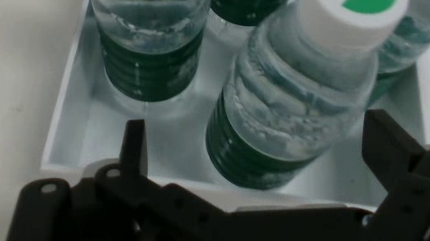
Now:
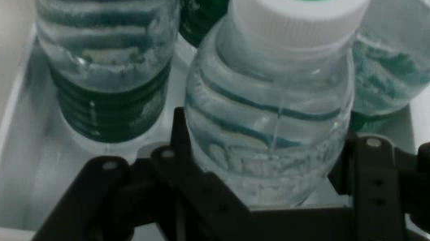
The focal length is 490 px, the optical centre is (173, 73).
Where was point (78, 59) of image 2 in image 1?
[128, 25]
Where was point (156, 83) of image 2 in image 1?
[191, 48]
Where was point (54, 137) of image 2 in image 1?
[100, 99]
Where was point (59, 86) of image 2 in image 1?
[109, 50]
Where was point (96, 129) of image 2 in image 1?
[138, 88]
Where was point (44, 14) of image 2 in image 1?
out of view
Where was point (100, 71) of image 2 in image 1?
[145, 35]
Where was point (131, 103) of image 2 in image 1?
[169, 65]
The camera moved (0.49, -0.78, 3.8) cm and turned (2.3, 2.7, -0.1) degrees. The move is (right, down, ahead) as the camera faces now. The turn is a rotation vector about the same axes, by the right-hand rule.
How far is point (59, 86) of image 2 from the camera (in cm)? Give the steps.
Match in image 1: (109, 50)
Lens distortion: small
Without the rotation = (109, 50) rotated by (-2.3, -2.7, 0.1) degrees = (85, 69)
Parallax in x = 85 - 59 = 26 px
Pixels from centre = 85 - 173 = -88 px
Depth = (focal length * move right - pixels from centre * move ahead) / parallax = (490 * 0.49 - (-88) * 3.8) / 26 = (240.1 - (-334.4)) / 26 = 574.5 / 26 = 22.1 cm
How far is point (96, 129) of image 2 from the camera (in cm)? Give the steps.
Match in image 1: (138, 88)
Lens distortion: small
Without the rotation = (138, 88) rotated by (-2.3, -2.7, 0.1) degrees = (115, 108)
Parallax in y = 108 - 129 = -21 px
Pixels from centre = 108 - 73 = 35 px
Depth = (focal length * move down - pixels from centre * move ahead) / parallax = (490 * (-0.78) - 35 * 3.8) / (-21) = (-382.2 - 133) / (-21) = -515.2 / (-21) = 24.5 cm
